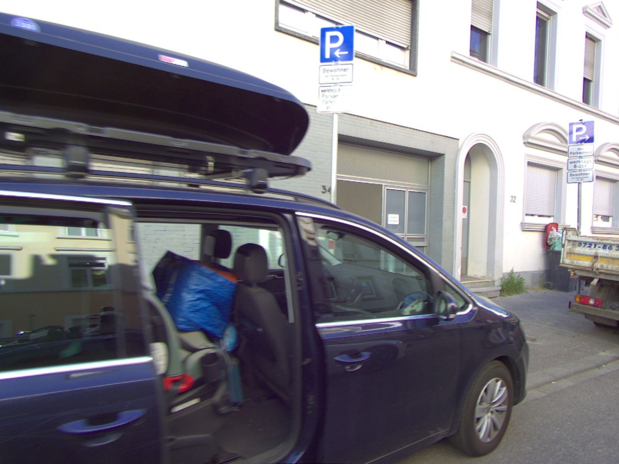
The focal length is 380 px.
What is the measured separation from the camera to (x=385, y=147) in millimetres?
7569

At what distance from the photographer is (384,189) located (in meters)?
7.74

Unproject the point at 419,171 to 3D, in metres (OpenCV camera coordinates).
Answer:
(2.46, -1.28, 8.52)

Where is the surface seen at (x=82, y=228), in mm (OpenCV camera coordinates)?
(-790, -12, 1326)

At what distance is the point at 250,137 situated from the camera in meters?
2.70

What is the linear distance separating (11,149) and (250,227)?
1.02m

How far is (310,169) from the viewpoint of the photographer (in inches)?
248

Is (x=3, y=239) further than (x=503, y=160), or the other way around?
(x=503, y=160)

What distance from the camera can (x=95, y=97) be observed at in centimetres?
222

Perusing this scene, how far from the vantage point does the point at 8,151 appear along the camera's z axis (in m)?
1.56

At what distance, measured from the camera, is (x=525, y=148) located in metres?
9.71

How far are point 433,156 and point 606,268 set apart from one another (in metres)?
3.92

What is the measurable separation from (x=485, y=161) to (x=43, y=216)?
9.63 metres

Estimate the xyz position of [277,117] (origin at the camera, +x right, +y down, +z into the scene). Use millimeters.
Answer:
(-220, -747, 2587)

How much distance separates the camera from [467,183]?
9.61m

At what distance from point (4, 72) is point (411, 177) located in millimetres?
7953

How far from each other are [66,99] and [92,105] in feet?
0.41

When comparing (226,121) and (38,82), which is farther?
(226,121)

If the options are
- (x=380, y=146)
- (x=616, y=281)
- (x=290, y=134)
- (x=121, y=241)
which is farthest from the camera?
(x=380, y=146)

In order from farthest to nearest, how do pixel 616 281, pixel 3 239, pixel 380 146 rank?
pixel 380 146
pixel 616 281
pixel 3 239

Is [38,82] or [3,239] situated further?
[38,82]

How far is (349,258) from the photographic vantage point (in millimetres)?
3790

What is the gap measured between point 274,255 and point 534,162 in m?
10.5
